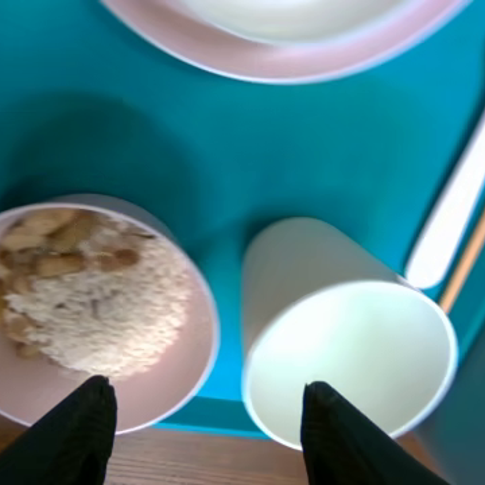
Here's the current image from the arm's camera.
| the small white cup at (345,329) forward distance from tips along the tool axis | 88 millimeters |
| the bowl at (22,385) forward offset from fingertips along the tool axis | 89 millimeters |
| the small white cup at (345,329) left/right from fingers | 61 millimeters right |
| sideways offset of the bowl at (22,385) from fingertips | 92 millimeters left |
